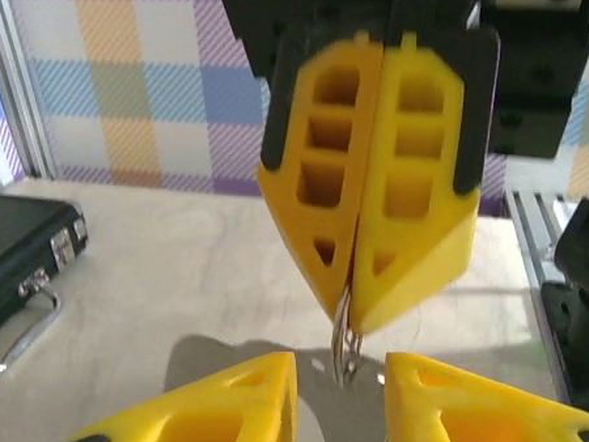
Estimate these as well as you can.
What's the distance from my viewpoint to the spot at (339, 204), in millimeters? Estimated at 110 millimeters.
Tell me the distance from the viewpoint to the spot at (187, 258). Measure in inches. About 23.7 inches from the camera.
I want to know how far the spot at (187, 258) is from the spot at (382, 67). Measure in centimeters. That's roughly 51.5 centimeters.
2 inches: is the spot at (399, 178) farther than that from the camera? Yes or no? yes
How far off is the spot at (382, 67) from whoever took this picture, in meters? Depth: 0.114 meters.
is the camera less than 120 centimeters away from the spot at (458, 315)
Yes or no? yes
